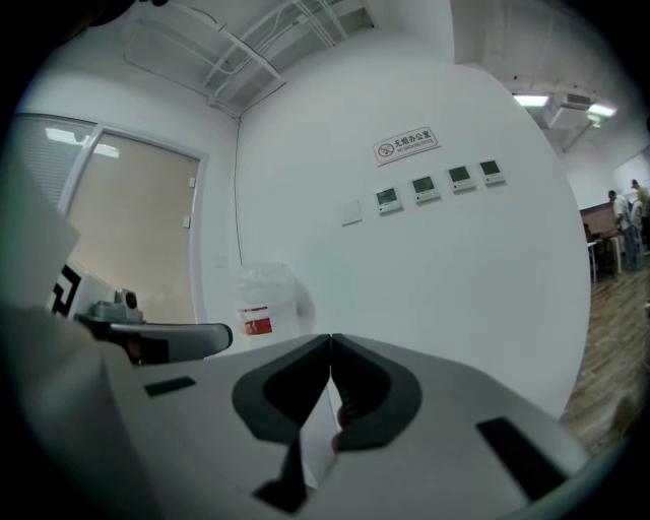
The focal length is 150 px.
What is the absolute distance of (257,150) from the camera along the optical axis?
1018 mm

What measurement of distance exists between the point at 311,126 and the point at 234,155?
41.78 inches

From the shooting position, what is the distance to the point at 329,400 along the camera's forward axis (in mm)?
600

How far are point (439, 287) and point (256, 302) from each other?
0.639 meters

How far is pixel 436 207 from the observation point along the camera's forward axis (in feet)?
1.440

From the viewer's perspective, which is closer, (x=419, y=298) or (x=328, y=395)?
(x=419, y=298)

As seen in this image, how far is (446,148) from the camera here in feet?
1.330

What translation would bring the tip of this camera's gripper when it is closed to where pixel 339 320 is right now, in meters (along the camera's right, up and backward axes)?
(0.060, -0.204, -0.500)

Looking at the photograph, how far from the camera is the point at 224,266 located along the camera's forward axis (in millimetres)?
1067

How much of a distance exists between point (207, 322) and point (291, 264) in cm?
80.3

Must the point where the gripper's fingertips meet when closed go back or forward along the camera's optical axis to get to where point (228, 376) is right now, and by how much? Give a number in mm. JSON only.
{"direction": "back", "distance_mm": 67}

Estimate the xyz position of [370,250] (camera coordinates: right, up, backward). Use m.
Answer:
(0.162, 0.032, -0.556)

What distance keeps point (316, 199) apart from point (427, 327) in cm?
69.3

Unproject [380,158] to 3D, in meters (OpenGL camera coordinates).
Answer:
(0.218, 0.408, -0.538)

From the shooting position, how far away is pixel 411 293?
0.474 meters

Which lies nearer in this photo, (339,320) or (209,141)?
(339,320)

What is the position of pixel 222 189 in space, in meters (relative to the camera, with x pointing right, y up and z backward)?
(-0.945, 0.632, -1.158)

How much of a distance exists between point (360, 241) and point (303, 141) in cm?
70.5

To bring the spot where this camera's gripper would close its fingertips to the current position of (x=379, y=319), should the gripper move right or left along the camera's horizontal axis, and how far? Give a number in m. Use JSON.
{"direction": "right", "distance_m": 0.201}

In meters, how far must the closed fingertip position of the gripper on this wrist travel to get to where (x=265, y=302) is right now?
0.494

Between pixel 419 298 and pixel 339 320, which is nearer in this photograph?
pixel 419 298

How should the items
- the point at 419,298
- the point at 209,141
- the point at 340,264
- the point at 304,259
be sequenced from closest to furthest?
1. the point at 419,298
2. the point at 340,264
3. the point at 304,259
4. the point at 209,141

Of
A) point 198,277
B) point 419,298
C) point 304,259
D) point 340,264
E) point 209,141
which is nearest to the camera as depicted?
point 419,298

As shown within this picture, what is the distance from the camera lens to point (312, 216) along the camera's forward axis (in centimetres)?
69.9

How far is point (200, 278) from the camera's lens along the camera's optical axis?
915mm

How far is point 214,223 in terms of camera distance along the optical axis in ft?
3.498

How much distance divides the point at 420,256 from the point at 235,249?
116.9cm
